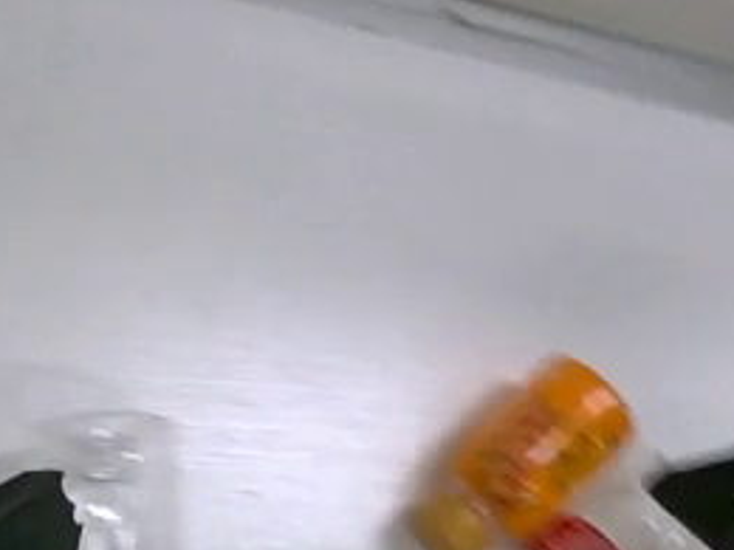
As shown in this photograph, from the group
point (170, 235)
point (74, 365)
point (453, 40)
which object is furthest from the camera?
point (453, 40)

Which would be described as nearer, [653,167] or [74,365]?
[74,365]

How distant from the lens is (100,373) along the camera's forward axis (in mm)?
523

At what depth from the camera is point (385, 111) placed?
0.635m

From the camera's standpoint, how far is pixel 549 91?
2.254ft

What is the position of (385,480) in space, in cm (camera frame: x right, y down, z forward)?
(1.0, 10.5, 55.6)

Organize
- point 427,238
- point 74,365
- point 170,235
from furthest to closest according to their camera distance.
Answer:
point 427,238
point 170,235
point 74,365

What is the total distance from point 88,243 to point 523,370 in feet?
0.786

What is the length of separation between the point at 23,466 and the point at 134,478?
0.048 meters

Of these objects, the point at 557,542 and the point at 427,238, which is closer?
the point at 557,542

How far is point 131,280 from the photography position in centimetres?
54.5

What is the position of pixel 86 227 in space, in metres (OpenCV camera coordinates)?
(-0.134, -0.022, 0.546)

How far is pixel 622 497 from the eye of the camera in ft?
1.973

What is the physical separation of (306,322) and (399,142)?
126 millimetres

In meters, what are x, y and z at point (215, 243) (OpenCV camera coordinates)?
(-0.075, -0.015, 0.568)

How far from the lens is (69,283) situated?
0.533 metres

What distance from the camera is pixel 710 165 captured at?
28.26 inches

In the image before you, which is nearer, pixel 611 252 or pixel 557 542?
pixel 557 542

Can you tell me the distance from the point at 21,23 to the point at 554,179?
306mm

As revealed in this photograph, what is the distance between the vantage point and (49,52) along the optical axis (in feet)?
1.873

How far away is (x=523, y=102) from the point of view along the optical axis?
0.675 metres

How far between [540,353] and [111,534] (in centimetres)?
25.5

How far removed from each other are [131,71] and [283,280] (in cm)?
13.2
